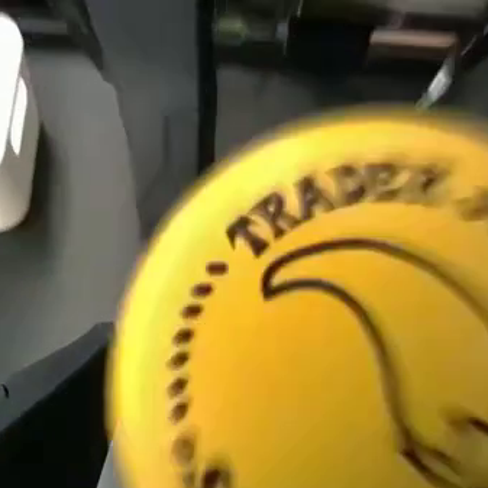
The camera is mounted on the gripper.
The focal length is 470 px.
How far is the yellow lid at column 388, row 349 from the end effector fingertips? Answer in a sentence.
The straight-line distance between the gripper tips and the yellow lid at column 388, row 349 is 71 mm.
